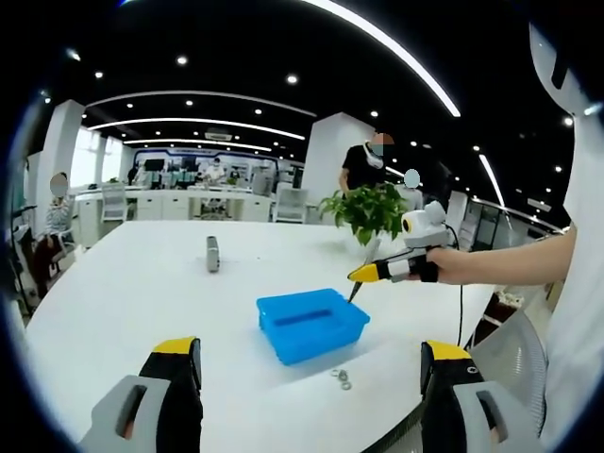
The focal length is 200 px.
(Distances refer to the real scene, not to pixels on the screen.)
Distance (the spot at pixel (484,242), the spot at pixel (260,107)): 22 feet
the spot at pixel (484,242) depth (from camera): 13 feet
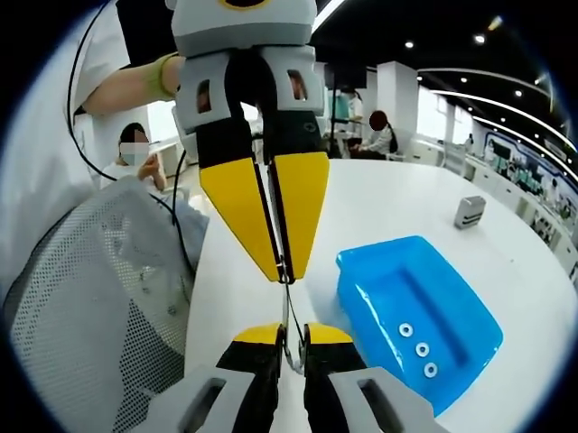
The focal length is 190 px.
Distance (the spot at pixel (375,177), the spot at pixel (172,234)): 2 feet
